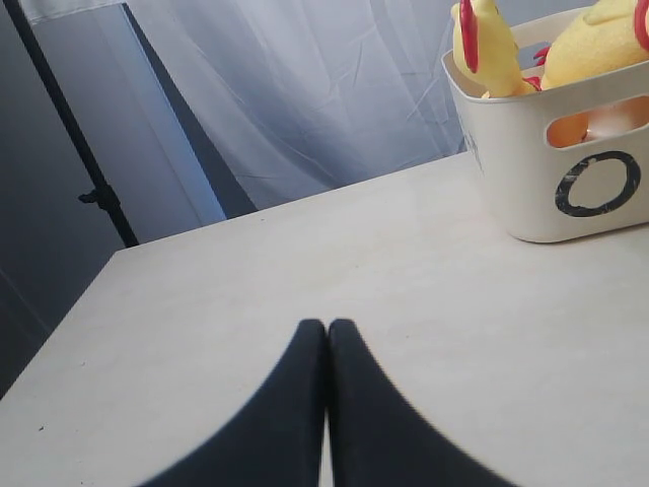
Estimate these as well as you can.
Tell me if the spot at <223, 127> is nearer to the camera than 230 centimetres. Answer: yes
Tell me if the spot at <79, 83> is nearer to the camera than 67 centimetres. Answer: no
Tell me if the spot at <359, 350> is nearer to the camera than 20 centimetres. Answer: yes
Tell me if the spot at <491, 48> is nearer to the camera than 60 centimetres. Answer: yes
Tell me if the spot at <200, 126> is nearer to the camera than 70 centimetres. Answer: no
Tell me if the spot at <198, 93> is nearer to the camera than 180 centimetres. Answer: yes
